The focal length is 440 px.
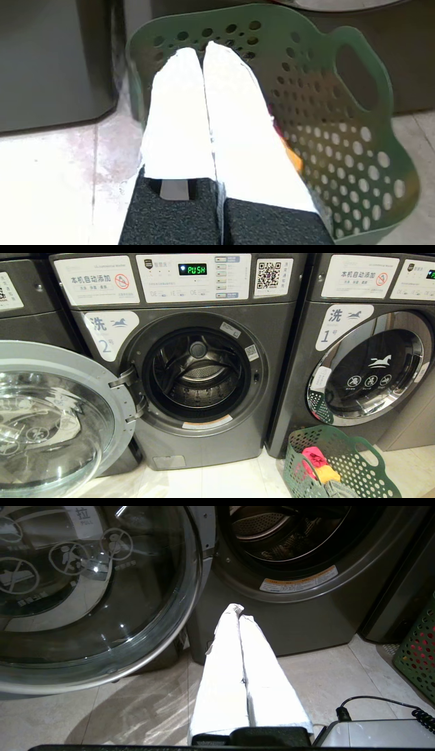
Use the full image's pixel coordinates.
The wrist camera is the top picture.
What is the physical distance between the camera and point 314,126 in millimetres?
689

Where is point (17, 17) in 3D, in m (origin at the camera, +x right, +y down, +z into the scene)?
(-0.306, -0.158, 0.630)

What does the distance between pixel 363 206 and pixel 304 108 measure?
0.554 feet

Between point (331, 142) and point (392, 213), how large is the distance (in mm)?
152

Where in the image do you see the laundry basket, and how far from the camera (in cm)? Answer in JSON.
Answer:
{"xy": [341, 119], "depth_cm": 62.7}

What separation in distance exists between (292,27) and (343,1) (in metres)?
0.084

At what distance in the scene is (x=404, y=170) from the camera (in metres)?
0.540

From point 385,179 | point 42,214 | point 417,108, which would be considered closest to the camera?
point 385,179

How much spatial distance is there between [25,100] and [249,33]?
0.410m

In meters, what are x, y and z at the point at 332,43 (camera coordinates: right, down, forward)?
(0.151, -0.107, 0.608)

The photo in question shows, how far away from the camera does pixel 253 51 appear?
0.722 m

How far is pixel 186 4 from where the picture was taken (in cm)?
65.4

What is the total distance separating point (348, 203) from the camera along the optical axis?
0.634 meters

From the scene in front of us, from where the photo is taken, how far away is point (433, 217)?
822 millimetres

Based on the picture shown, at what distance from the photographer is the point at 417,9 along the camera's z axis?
28.45 inches

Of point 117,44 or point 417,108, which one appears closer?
point 117,44

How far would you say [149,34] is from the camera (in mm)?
625
